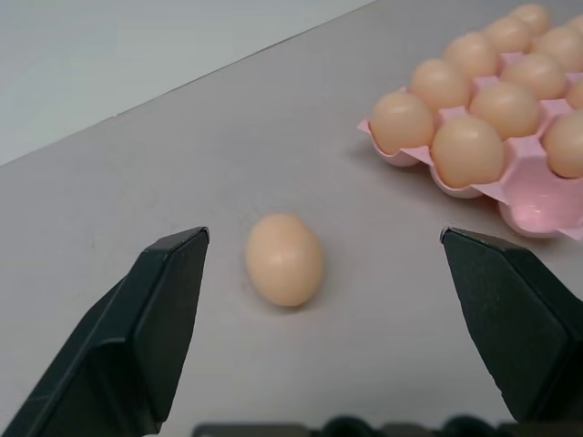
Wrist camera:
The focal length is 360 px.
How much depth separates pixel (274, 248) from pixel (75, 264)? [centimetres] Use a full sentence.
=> The distance from the camera to pixel (75, 264) minus the distance to pixel (274, 248) comes out to 3.6 cm.
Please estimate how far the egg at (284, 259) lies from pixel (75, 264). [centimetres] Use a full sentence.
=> A straight line from the egg at (284, 259) to pixel (75, 264) would be 12.5 cm long.
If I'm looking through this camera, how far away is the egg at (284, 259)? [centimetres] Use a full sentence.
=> The z-distance from the camera to the egg at (284, 259) is 16.2 cm.
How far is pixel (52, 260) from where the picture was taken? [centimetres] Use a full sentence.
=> The estimated depth of pixel (52, 260) from the camera is 20.3 cm.
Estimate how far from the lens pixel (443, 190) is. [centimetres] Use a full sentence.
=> Along the camera's viewing axis, pixel (443, 190) is 21.3 cm out.
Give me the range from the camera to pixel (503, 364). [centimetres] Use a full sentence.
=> Pixel (503, 364) appears at a camera distance of 7.5 cm.
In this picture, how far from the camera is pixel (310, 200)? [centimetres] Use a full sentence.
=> The range from the camera to pixel (310, 200) is 22.5 cm.
